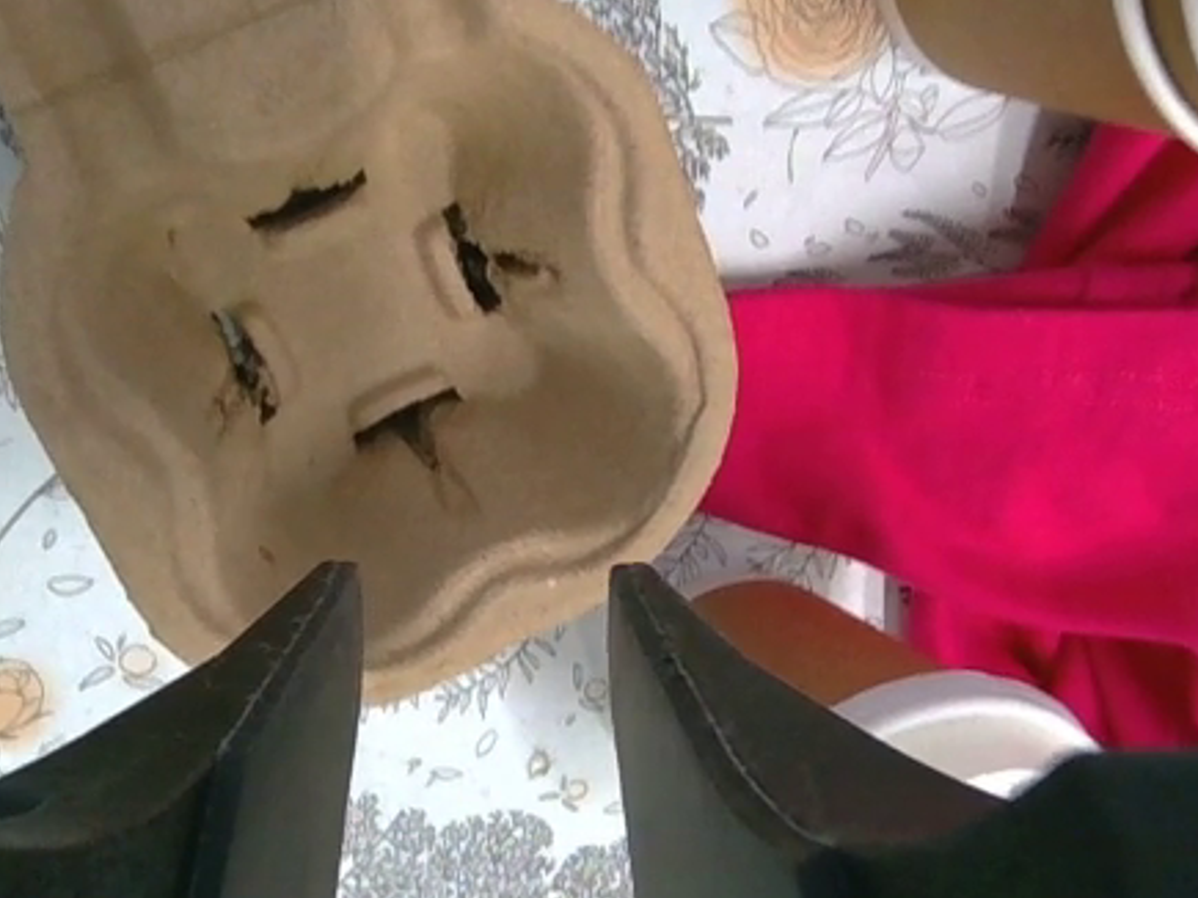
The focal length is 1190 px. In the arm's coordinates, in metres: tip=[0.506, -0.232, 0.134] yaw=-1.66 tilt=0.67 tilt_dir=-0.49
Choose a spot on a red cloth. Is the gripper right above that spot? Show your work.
Red cloth: pixel (1193, 450)
Going straight down, the gripper lands at: (369, 413)
Error right in the picture ≈ 0.186 m
Error up in the picture ≈ -0.018 m
Picture right, in the arm's axes = (cos(yaw), sin(yaw)) = (cos(-1.66), sin(-1.66)) = (-0.089, -0.996)
Picture up, in the arm's axes = (-sin(yaw), cos(yaw)) = (0.996, -0.089)
Move = error right × picture right + error up × picture up = 0.186 × (-0.089, -0.996) + (-0.018) × (0.996, -0.089) = (-0.034, -0.184) m
Target = tip + move = (0.506, -0.232) + (-0.034, -0.184) = (0.472, -0.416) m
Distance to move = √((-0.034)² + (-0.184)²) = 0.187 m
Lined up (within 0.02 m)? 0.187 ≥ 0.02, so no
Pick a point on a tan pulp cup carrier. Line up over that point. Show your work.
Tan pulp cup carrier: pixel (367, 312)
Going straight down, the gripper lands at: (369, 413)
Error right in the picture ≈ 0.000 m
Error up in the picture ≈ 0.019 m
Picture right, in the arm's axes = (cos(yaw), sin(yaw)) = (cos(-1.66), sin(-1.66)) = (-0.089, -0.996)
Picture up, in the arm's axes = (-sin(yaw), cos(yaw)) = (0.996, -0.089)
Move = error right × picture right + error up × picture up = 0.000 × (-0.089, -0.996) + 0.019 × (0.996, -0.089) = (0.019, -0.002) m
Target = tip + move = (0.506, -0.232) + (0.019, -0.002) = (0.525, -0.234) m
Distance to move = √(0.019² + (-0.002)²) = 0.019 m
Lined up to begin with (within 0.02 m)? 0.019 < 0.02, so yes
